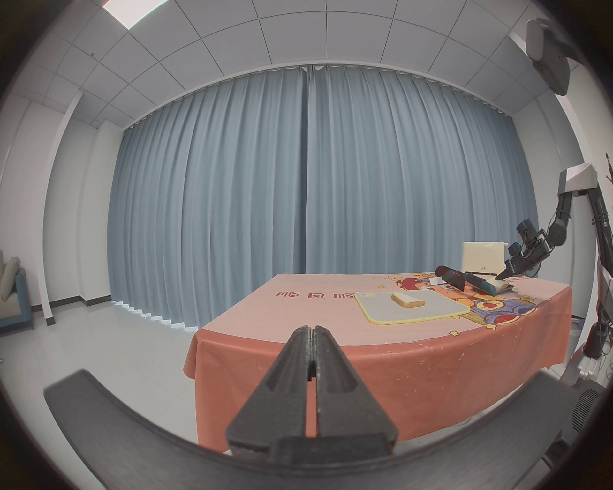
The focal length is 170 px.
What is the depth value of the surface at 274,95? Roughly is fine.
The surface at 274,95 sits about 52 in away.
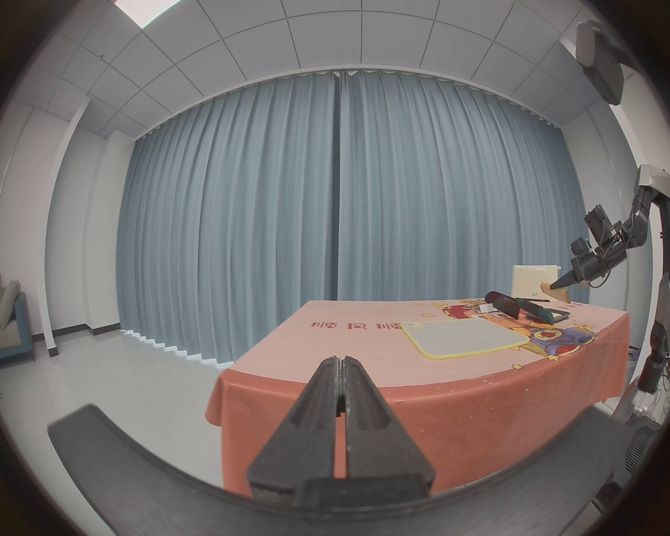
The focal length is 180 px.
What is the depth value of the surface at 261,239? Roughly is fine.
The surface at 261,239 sits about 53 in away.
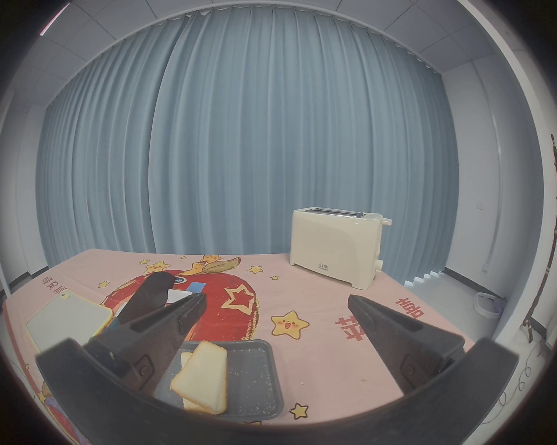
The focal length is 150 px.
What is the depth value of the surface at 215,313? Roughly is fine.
The surface at 215,313 sits about 9 in away.
